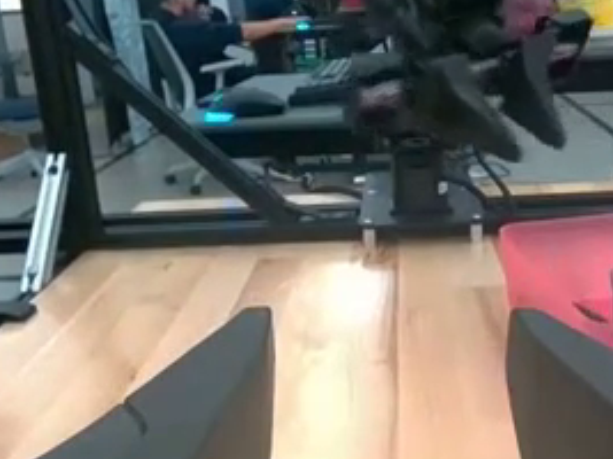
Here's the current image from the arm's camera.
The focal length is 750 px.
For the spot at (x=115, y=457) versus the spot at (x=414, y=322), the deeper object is the spot at (x=414, y=322).
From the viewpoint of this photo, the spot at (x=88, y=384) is 527 millimeters away.
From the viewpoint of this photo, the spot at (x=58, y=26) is 733 millimeters away.
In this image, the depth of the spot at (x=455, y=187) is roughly 813 millimeters.
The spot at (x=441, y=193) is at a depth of 760 millimeters.
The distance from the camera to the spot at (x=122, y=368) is 545 millimeters.
